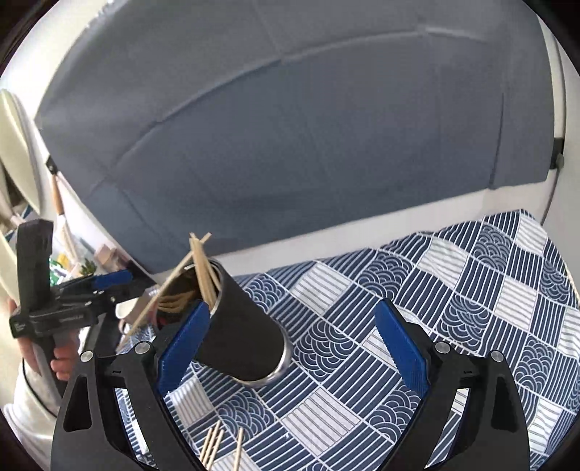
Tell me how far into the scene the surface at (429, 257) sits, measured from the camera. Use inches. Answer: ~11.8 in
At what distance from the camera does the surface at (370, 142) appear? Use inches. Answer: ~11.6 in
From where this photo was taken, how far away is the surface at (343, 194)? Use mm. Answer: ~368 mm
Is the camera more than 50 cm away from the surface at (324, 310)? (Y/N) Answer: N
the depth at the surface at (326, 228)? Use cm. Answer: ~42.7 cm
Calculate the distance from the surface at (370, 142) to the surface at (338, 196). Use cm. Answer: ~11.1 cm
